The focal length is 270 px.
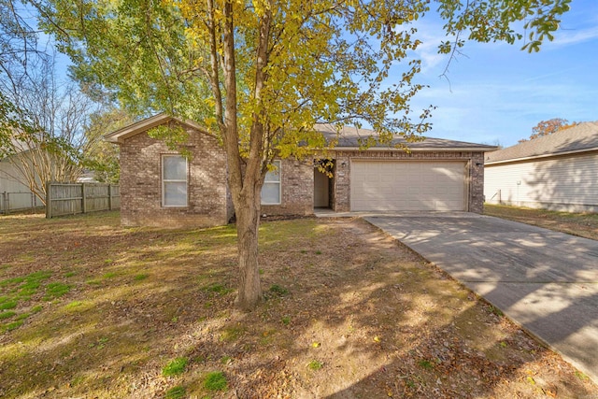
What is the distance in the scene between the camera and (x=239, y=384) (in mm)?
2221

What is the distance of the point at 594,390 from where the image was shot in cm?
208

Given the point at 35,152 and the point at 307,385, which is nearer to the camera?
the point at 307,385

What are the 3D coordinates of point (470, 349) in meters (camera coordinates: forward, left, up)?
(2.60, -1.64, -1.44)

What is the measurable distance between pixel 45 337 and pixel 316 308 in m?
2.94

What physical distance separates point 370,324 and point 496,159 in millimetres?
20755

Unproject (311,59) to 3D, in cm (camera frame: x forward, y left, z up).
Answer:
(309, -14, 159)

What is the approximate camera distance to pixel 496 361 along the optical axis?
2443 millimetres

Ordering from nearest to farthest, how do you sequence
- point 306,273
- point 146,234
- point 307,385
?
point 307,385 → point 306,273 → point 146,234

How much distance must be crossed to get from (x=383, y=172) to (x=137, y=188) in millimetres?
9638

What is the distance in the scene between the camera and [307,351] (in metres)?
2.64

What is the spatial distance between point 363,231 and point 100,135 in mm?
16967

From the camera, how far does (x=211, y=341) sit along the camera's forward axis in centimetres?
280

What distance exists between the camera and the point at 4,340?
280cm

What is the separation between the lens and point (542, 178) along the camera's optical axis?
15375mm

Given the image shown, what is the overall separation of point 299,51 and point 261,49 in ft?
2.17

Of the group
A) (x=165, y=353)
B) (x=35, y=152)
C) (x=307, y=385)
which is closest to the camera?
(x=307, y=385)

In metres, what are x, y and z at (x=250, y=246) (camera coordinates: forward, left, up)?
(3.42, 0.60, -0.59)

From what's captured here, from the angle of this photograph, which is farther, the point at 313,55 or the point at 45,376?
the point at 313,55

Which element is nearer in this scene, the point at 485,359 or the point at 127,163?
the point at 485,359

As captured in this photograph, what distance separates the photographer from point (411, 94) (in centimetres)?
374

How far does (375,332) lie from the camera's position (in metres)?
2.93

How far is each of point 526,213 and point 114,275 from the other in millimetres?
16499
